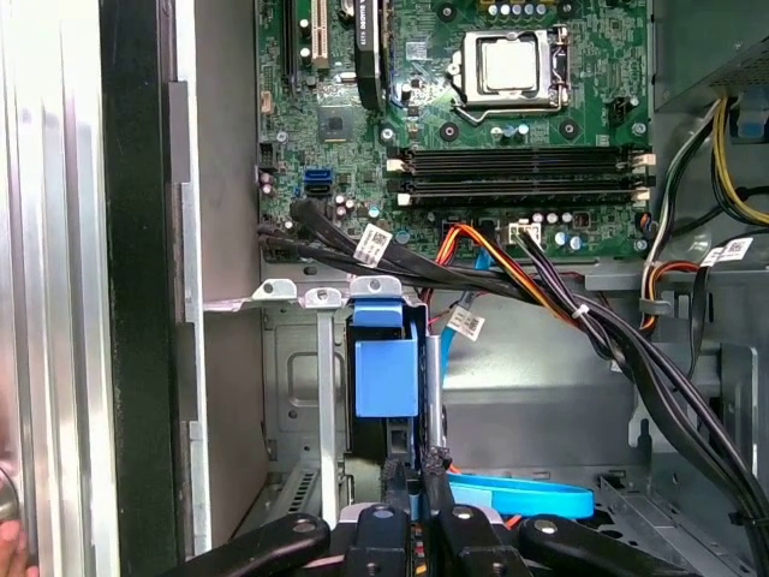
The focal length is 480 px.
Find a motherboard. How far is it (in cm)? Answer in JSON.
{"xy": [421, 117], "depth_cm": 29.8}
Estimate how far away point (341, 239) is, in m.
0.239
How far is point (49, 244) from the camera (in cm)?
32.1
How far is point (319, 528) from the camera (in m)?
0.105
